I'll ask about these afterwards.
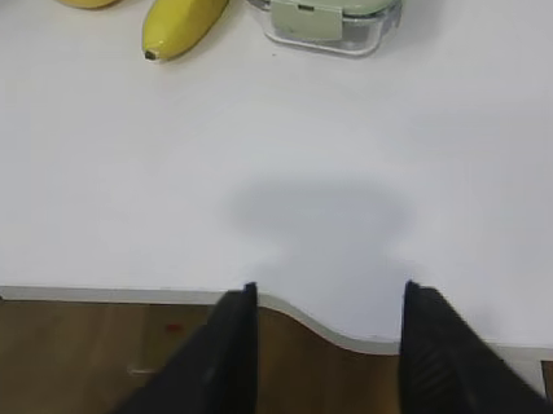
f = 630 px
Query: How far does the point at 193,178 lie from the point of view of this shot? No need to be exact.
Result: 15 inches
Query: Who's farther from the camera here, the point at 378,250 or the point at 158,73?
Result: the point at 158,73
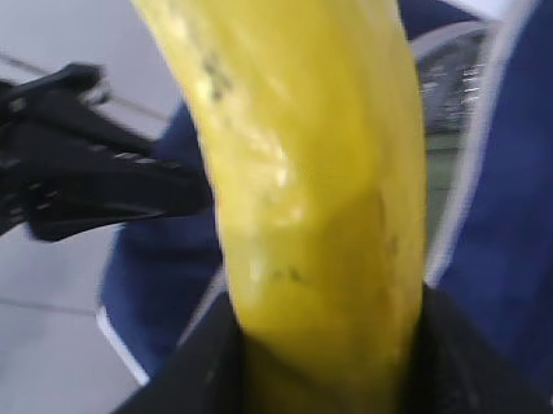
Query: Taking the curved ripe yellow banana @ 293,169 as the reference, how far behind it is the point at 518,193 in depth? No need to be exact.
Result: 6 inches
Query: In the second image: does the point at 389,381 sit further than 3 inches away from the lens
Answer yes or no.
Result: yes
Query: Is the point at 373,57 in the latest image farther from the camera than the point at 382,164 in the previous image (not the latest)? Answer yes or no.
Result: no
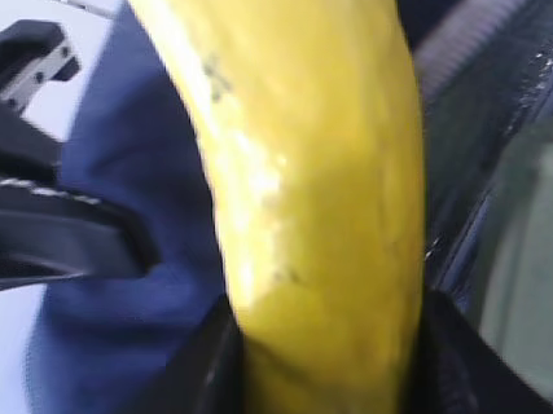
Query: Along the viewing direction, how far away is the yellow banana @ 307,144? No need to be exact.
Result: 3 inches
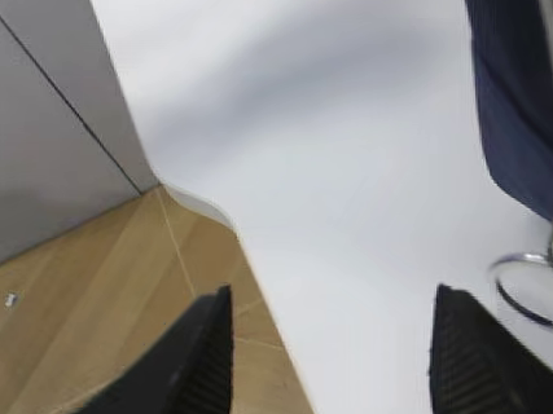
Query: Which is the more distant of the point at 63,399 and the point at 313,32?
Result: the point at 63,399
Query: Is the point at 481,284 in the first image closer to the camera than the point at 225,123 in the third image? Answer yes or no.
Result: no
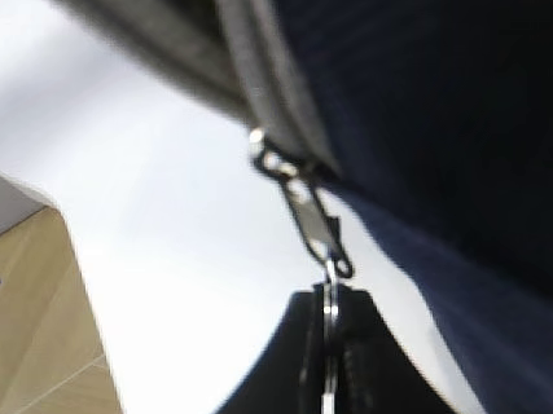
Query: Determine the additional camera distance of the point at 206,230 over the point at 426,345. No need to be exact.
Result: 2 inches
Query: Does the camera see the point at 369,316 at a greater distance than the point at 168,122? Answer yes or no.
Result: no
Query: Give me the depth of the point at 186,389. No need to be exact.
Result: 7 inches
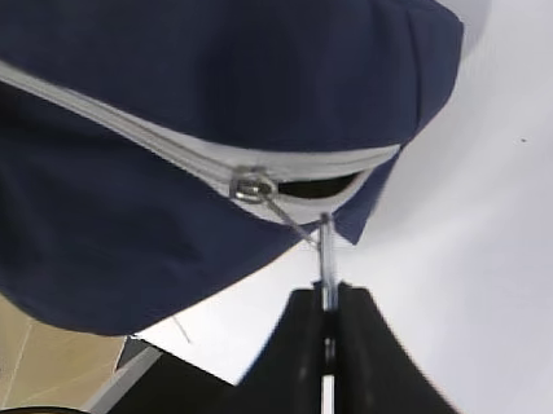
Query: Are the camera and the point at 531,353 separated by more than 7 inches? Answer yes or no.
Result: yes
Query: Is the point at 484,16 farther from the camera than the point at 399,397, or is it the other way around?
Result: the point at 484,16
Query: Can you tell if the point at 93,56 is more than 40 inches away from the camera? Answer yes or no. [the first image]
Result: no
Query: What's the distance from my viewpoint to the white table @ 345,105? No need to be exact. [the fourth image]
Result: 12 inches
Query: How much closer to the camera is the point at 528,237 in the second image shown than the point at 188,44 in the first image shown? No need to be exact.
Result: 8 inches
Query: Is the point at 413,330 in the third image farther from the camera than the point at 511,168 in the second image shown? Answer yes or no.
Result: no
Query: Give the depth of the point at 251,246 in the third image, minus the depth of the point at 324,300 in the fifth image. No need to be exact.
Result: -1 inch
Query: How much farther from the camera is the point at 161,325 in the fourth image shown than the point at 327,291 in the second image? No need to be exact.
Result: 45 inches
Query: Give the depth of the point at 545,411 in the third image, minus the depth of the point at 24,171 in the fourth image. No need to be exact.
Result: -50 inches
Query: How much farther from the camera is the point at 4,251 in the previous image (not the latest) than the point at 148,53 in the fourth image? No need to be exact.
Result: 41 inches
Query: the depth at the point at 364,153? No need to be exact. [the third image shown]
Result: 3 inches
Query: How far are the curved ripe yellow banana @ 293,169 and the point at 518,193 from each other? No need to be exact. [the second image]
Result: 7 inches
